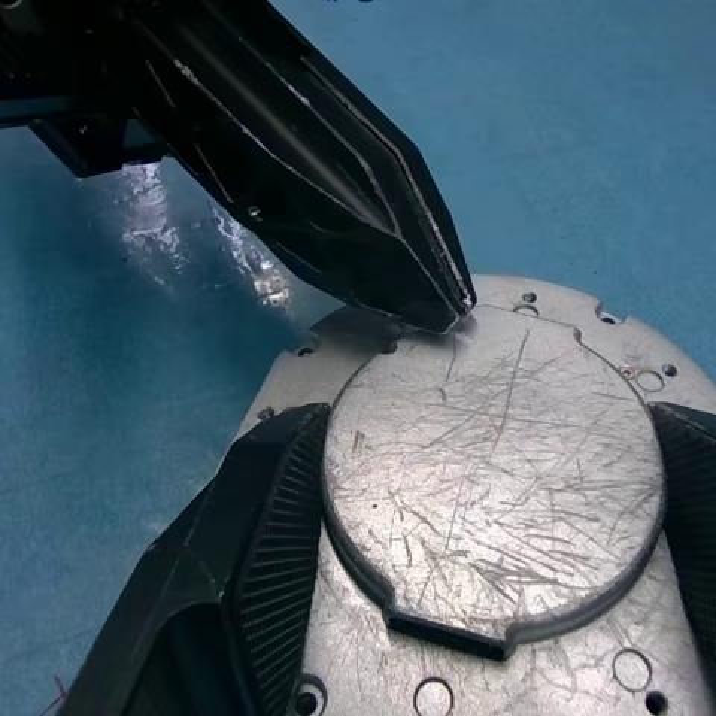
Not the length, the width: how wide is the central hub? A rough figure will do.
About 54mm
